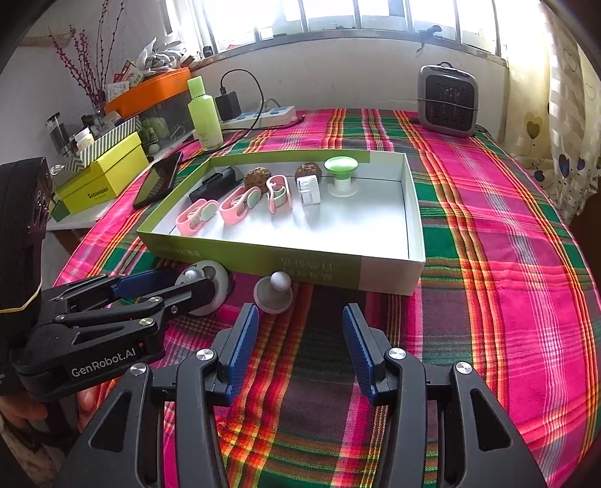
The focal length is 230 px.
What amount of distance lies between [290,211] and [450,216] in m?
0.155

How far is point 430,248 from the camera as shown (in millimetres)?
168

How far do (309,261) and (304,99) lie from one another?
59.7cm

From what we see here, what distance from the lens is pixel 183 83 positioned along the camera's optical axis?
1.606ft

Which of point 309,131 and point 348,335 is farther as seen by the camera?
point 309,131

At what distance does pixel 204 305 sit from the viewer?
0.151m

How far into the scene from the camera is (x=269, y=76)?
53.4 cm

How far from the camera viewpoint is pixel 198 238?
0.522 feet

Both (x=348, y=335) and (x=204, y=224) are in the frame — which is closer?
(x=348, y=335)

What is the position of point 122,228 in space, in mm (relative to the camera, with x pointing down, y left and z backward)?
(-25, 265, -272)

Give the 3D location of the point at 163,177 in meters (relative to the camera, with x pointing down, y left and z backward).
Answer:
(-0.115, 0.233, -0.337)

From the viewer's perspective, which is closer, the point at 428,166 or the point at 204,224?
the point at 204,224

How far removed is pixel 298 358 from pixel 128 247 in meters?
0.250

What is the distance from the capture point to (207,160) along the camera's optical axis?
0.275 m

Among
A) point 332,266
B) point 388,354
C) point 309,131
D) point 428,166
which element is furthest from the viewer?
point 309,131

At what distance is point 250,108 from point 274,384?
0.708 m

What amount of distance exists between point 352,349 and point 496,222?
7.97 inches

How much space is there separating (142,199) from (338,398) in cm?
36.9

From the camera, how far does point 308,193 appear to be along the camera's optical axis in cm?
20.9

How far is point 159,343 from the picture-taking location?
0.085 metres

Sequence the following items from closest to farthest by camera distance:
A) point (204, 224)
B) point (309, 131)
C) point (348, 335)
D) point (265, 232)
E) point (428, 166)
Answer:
point (348, 335) < point (265, 232) < point (204, 224) < point (428, 166) < point (309, 131)

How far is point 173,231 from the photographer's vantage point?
0.230 metres

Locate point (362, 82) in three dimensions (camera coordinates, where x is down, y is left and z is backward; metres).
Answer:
(-0.432, -0.165, -0.498)
